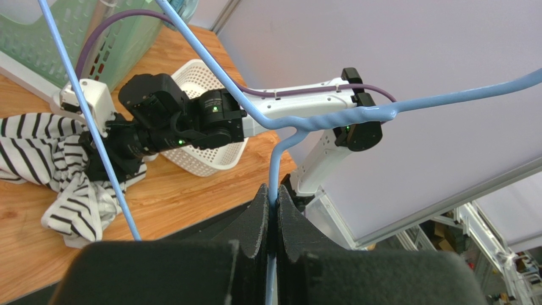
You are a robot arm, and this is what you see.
- real distance point 304,110 to point 254,81: 71 centimeters
- point 304,110 camera range: 42 centimeters
- point 482,208 depth estimate: 298 centimeters
- point 142,142 camera range: 40 centimeters
- sensor-to-point 460,27 distance: 70 centimeters
